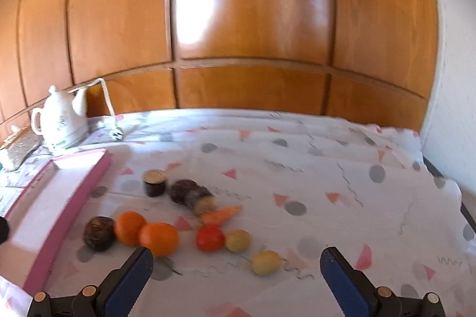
If you ran a tape measure from the lens to each object, which of the white floral kettle or the red tomato located at [210, 236] would give the smaller reading? Return JSON.
Answer: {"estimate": "the red tomato"}
To increase the gap between the yellow potato-like fruit located at [265, 263] and the white floral kettle by moving only the yellow potato-like fruit located at [265, 263], do I sweep it right or left in the image? Return JSON.
Answer: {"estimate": "right"}
If you cut the photo in half but wanted to keep the white floral kettle, which half would you throw away, right or left? Return JSON.
Answer: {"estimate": "right"}
